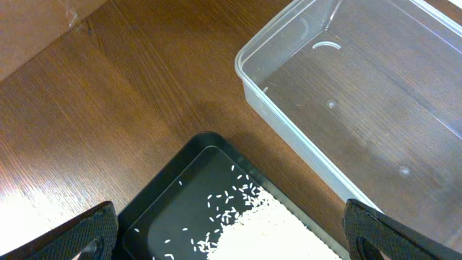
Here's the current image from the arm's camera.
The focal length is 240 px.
hmm, the shallow black tray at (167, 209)... left of my hand or right? left
What's the z-distance of the shallow black tray from the camera? Measure in centimeters. No need to be exact. Leave out the unit. 29
